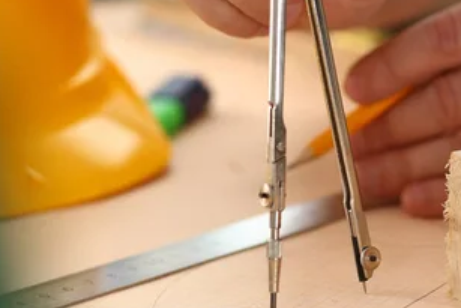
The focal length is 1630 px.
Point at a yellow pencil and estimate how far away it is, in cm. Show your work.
Position in the image: (353, 126)
Edge pixels: (289, 166), (409, 89)
Apparent size = sqrt((409 - 289)^2 + (166 - 89)^2) = 143 px
Actual size ≈ 5.7 cm
Distance from the camera = focal length * actual size / apparent size = 1630 * 5.7 / 143 = 65.0 cm
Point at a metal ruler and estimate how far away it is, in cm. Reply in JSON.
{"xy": [165, 262], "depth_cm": 57.2}
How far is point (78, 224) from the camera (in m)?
0.617
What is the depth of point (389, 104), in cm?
64.4
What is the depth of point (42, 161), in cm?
63.3
